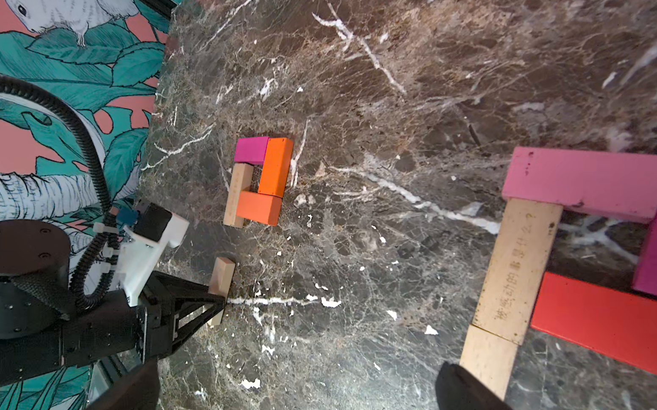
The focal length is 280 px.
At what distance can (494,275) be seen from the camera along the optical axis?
182mm

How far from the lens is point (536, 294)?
170mm

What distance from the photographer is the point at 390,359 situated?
22.0 cm

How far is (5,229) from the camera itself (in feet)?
0.588

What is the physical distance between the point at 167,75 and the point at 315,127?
0.469 meters

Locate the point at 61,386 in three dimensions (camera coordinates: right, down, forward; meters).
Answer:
(-0.584, 0.370, 0.542)

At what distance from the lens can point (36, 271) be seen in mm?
167

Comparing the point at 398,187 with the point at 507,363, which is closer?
the point at 507,363

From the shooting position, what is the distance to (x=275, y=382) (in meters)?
0.277

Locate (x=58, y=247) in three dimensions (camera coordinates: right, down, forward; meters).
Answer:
(-0.203, 0.030, 0.189)

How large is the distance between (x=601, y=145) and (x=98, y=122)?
0.767 meters

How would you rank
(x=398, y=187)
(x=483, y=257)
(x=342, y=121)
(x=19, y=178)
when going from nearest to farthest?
(x=483, y=257)
(x=398, y=187)
(x=342, y=121)
(x=19, y=178)

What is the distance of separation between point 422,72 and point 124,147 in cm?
65.4

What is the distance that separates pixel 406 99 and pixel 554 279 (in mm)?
157

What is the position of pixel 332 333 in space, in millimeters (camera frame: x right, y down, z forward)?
(2, 107, 252)

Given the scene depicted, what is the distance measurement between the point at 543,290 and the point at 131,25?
82.6 cm

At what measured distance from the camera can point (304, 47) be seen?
33.9 cm

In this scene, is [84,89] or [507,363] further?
[84,89]

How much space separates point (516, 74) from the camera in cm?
21.0

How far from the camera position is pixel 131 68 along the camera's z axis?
0.611 m

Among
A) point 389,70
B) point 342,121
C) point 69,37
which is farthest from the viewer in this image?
point 69,37

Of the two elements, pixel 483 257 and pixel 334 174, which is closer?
pixel 483 257

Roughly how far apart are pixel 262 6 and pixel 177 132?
253 mm
